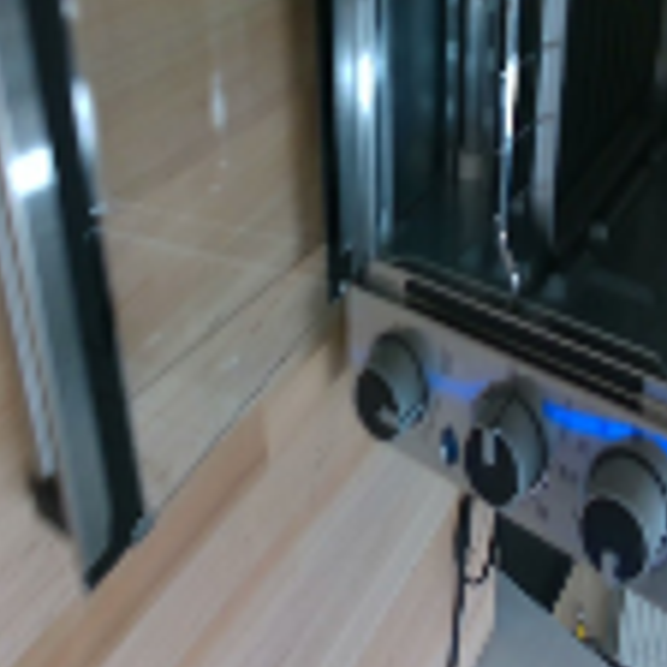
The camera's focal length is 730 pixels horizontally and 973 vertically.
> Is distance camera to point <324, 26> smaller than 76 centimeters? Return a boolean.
True
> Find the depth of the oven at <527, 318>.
35.5 centimeters
